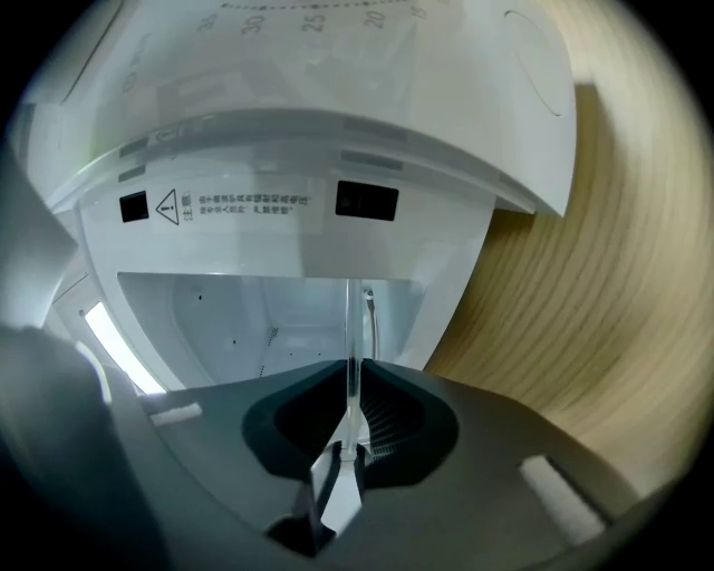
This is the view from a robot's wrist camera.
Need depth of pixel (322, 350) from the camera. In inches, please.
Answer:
14.4 inches.
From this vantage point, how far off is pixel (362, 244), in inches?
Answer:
2.4 inches.
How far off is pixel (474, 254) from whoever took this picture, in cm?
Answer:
7.3 centimetres.
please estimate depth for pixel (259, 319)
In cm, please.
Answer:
32.3 centimetres.
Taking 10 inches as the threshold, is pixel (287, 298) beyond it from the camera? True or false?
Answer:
True.
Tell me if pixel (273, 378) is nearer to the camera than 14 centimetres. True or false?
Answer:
True.
